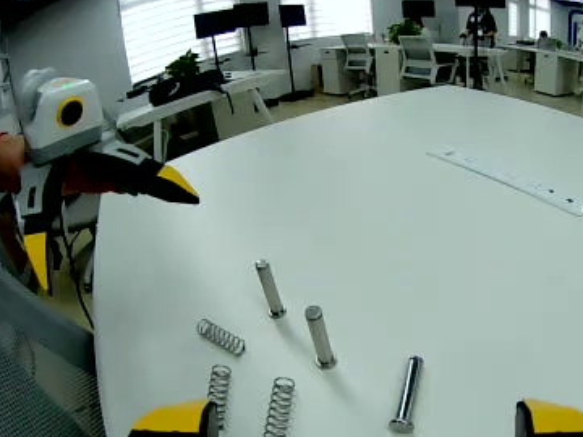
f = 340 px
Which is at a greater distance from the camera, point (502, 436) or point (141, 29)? point (141, 29)
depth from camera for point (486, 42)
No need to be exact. about 12 ft
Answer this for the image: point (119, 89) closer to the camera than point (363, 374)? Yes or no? no
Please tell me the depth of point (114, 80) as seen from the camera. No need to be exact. about 13 ft
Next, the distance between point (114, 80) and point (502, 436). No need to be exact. about 16 ft
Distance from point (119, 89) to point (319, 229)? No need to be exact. about 15 ft
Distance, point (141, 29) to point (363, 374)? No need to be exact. about 16 ft
